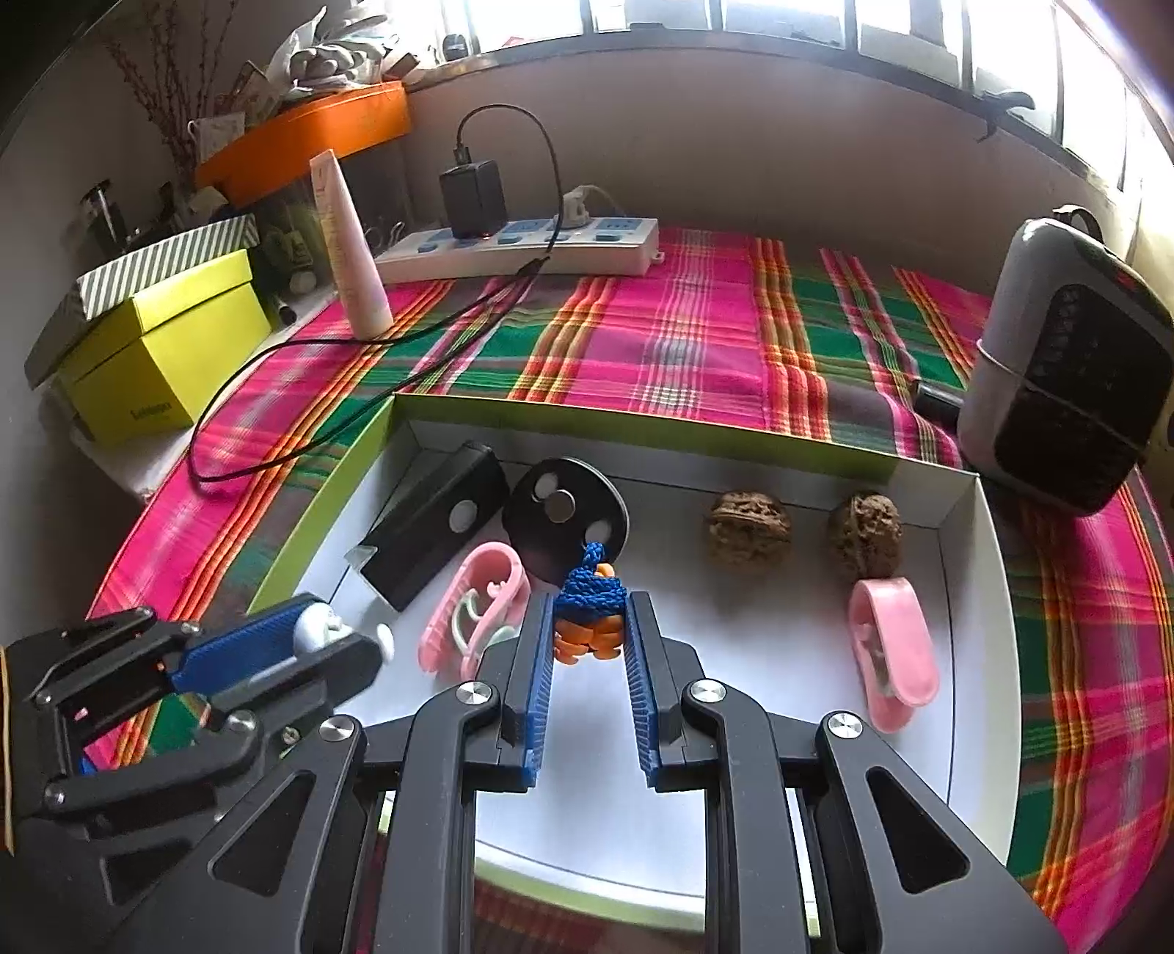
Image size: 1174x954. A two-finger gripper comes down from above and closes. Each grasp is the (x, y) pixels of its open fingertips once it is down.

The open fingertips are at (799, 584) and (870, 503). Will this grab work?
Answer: No

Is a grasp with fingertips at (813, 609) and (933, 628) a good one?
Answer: Yes

